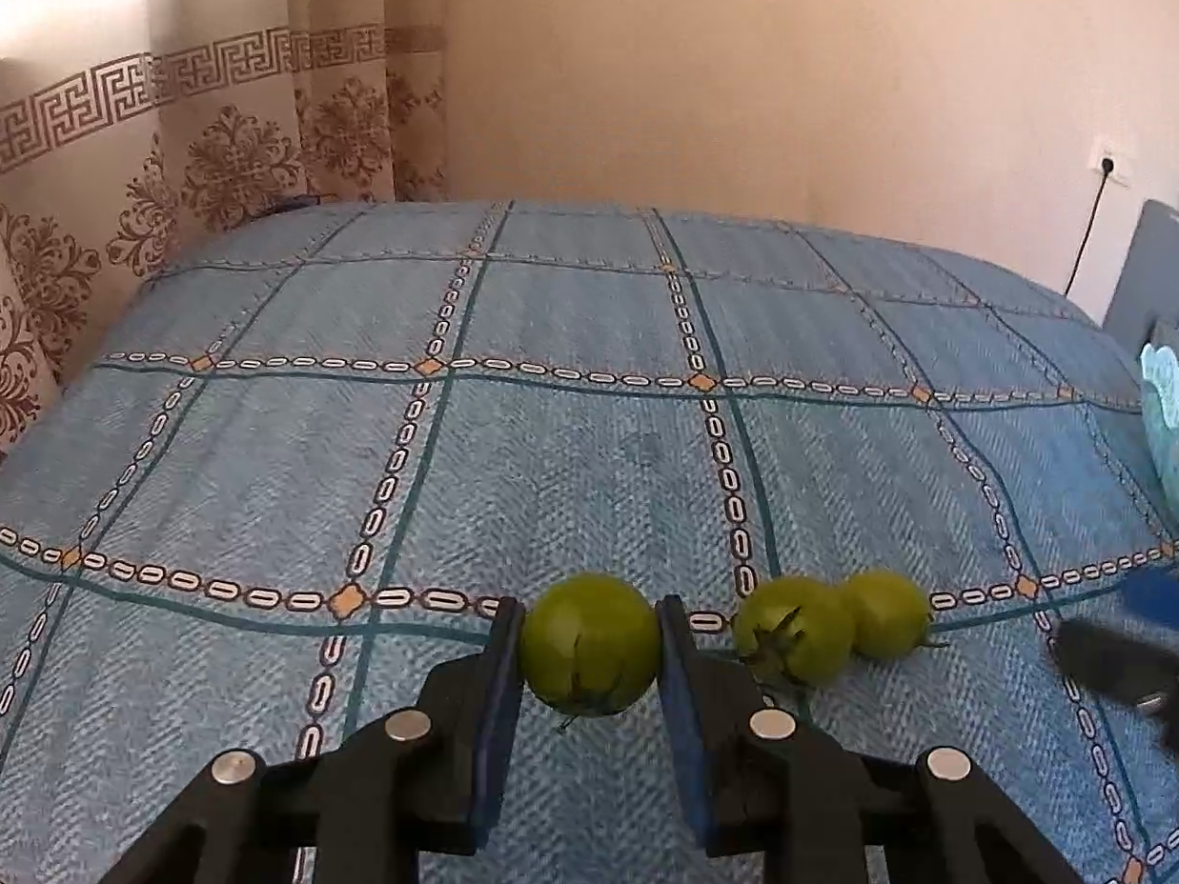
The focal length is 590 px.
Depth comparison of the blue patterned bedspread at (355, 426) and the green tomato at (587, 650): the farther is the blue patterned bedspread.
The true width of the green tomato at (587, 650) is 2.7 centimetres.
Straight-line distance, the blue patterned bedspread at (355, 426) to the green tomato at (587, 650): 16.5 centimetres.
